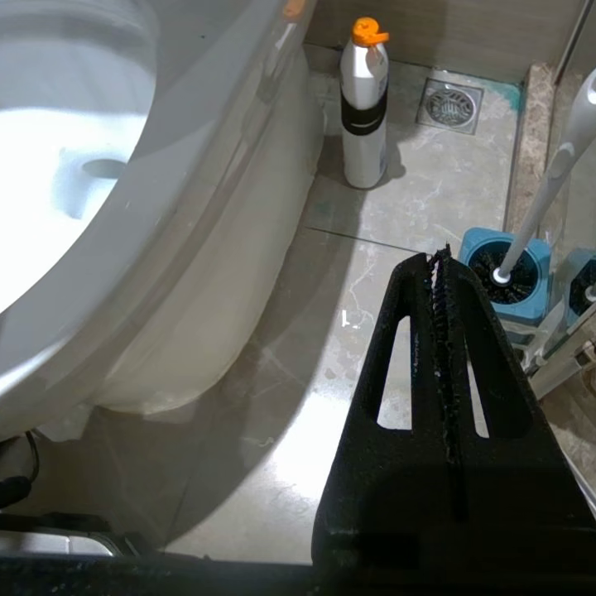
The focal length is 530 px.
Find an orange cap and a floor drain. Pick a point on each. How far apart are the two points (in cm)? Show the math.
Orange cap: at (367, 33), depth: about 59.1 cm
Floor drain: at (450, 105), depth: about 88.9 cm
Gap across the image: about 13.8 cm
Depth gap = 88.9 - 59.1 = 29.8 cm
Total distance = sqrt(gap across the image^2 + depth gap^2) = sqrt(13.8^2 + 29.8^2) = 32.8 cm
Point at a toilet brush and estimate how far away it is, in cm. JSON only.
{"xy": [563, 161], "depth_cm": 41.1}
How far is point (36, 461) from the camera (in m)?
0.644
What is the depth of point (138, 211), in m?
0.328
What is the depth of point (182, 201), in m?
0.354
